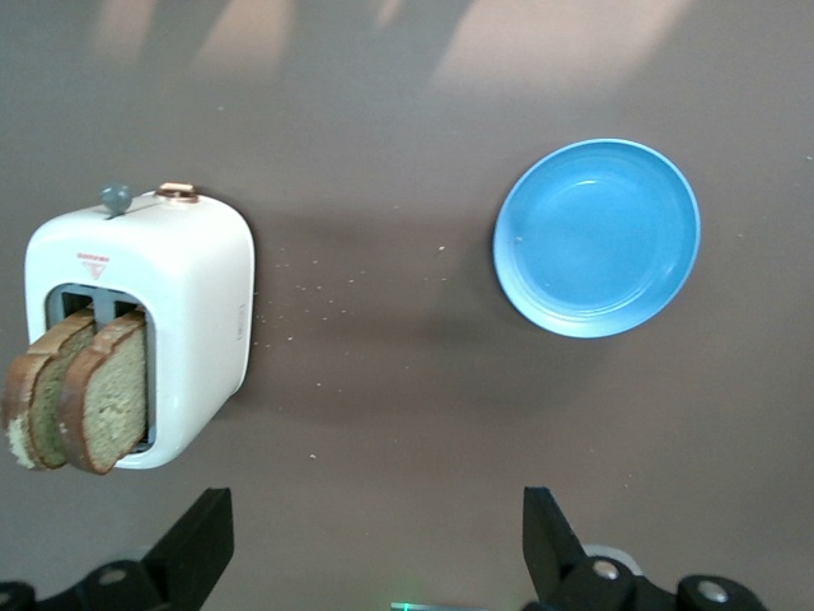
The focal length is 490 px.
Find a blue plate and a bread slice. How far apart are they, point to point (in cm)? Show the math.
Blue plate: at (598, 229), depth ≈ 49.8 cm
Bread slice: at (34, 376), depth ≈ 33.7 cm
Offset across the image ≈ 46.7 cm
Depth offset = 49.8 - 33.7 = 16.1 cm
Distance = √(offset across the image² + depth offset²) = √(46.7² + 16.1²) = 49.4 cm
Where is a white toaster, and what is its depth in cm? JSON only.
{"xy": [173, 257], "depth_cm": 37.6}
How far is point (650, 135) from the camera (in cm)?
47.4
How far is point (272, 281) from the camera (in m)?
0.540
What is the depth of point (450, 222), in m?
0.510
